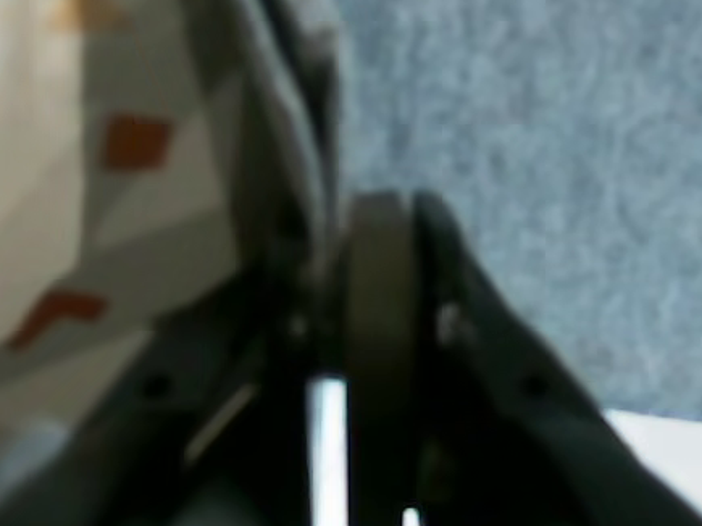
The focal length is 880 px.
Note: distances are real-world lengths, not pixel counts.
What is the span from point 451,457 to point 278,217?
0.040 m

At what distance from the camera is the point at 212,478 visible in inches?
3.34

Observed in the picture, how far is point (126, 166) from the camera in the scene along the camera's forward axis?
4.27 inches

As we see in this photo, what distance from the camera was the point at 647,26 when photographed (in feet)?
0.498

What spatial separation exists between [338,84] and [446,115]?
0.020m

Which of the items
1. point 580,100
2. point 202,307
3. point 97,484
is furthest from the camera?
point 580,100

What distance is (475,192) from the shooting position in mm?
133

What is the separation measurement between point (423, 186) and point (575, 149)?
0.105 ft

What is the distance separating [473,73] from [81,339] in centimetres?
6.7

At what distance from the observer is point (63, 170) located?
10.5 centimetres

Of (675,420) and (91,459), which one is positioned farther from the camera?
(675,420)

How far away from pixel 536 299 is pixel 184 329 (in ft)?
0.223

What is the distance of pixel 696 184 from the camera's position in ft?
0.534

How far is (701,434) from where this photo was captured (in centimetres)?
17.4

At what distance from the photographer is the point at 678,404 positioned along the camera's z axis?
16.9 cm

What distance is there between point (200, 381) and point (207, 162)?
3.6 centimetres

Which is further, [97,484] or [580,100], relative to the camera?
[580,100]

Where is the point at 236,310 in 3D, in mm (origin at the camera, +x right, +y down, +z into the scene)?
(-13, 5, 99)

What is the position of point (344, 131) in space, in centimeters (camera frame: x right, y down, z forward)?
(-0.1, -1.7, 11.7)

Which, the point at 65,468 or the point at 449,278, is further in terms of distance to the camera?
the point at 449,278

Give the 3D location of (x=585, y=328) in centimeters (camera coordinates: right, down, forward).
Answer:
(4.0, 1.1, 15.1)

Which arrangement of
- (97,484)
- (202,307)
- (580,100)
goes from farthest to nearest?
(580,100) → (202,307) → (97,484)

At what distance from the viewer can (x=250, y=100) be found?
0.377 ft
